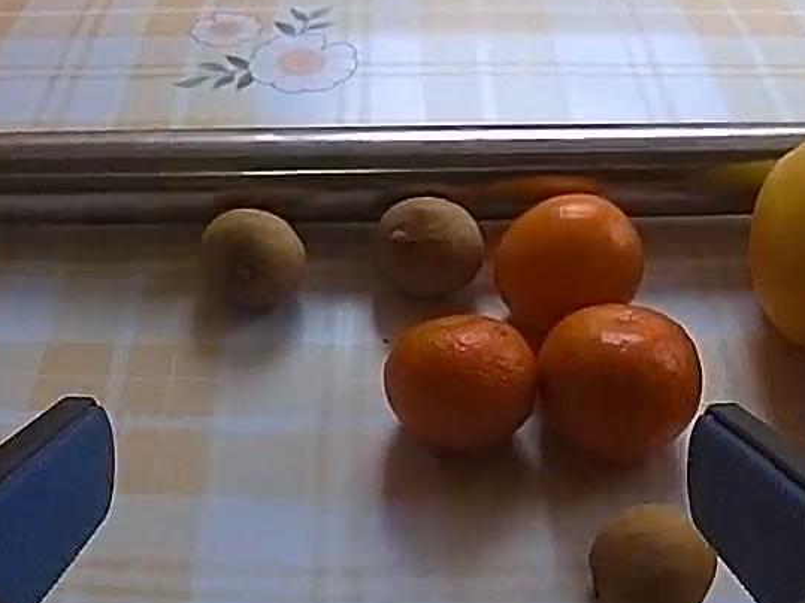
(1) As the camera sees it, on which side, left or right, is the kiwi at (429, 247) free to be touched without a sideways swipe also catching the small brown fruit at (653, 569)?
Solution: left
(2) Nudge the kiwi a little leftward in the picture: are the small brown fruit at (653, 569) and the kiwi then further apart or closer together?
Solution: further apart
